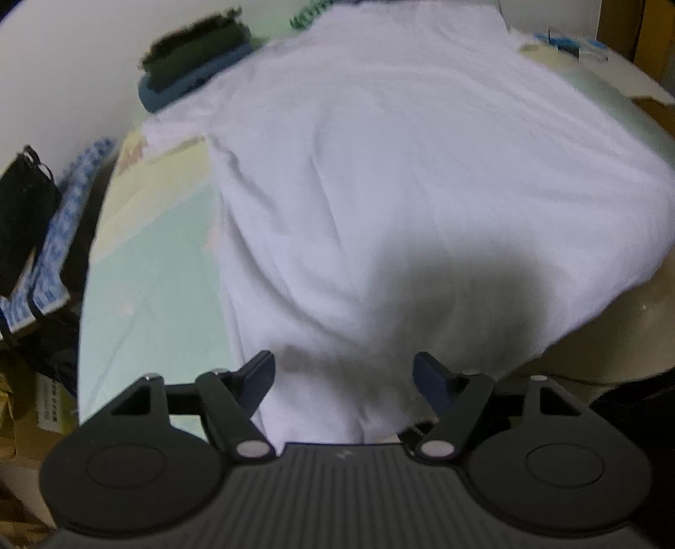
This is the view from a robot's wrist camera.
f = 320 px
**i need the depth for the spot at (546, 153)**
From where the picture was taken, the spot at (546, 153) is about 231 mm away.

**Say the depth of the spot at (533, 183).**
The camera sees the spot at (533, 183) at a depth of 216 mm.

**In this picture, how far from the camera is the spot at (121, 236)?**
From where the picture was taken, the spot at (121, 236) is about 280 mm away.

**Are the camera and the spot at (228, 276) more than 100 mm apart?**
Yes

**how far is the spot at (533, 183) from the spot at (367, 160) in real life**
A string stretched from the spot at (367, 160) to the spot at (533, 183) would measure 140 mm.

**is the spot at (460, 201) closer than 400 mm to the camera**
Yes

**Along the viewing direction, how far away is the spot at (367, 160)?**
The z-distance from the camera to the spot at (367, 160) is 250 mm.

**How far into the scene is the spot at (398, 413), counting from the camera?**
The image puts the spot at (398, 413) at a depth of 160 mm.

